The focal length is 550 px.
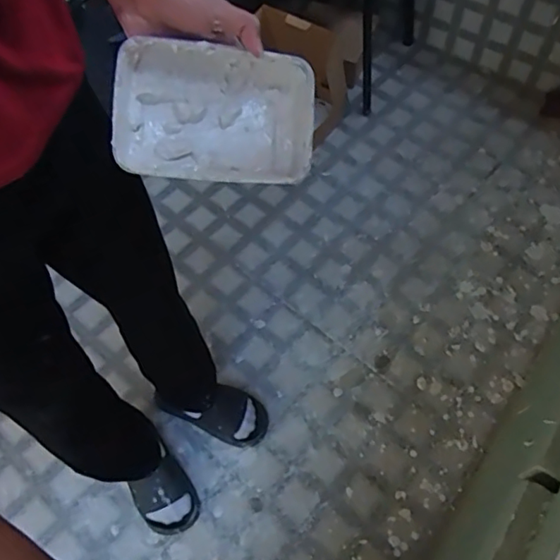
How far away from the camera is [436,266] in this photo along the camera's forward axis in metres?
1.484

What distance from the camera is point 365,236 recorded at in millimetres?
1525

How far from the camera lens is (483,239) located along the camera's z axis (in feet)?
4.988

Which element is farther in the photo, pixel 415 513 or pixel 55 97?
pixel 415 513

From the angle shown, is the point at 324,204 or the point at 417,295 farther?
the point at 324,204

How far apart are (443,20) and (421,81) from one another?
19.6 cm

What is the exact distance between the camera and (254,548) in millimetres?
1156

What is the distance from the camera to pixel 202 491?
47.74 inches

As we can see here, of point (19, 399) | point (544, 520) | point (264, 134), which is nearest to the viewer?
point (264, 134)

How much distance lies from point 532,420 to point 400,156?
0.824 meters

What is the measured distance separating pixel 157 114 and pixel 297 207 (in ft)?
3.681

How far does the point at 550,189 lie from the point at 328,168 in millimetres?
651

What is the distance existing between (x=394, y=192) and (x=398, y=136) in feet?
0.697

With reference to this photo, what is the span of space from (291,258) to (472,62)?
0.944 metres

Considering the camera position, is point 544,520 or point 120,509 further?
point 120,509

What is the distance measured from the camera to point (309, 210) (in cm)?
158.5

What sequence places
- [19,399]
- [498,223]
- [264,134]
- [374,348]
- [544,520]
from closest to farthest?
[264,134], [544,520], [19,399], [374,348], [498,223]

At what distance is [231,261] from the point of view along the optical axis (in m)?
1.510

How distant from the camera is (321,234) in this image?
154.0 cm

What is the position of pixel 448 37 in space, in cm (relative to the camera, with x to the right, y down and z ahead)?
(55.3, -79.6, 179.8)

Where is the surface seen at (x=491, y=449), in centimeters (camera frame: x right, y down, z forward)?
(47.3, 37.8, 122.3)

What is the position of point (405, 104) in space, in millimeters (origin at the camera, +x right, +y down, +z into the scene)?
(403, -563, 1754)

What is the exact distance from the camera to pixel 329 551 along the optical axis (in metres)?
1.152
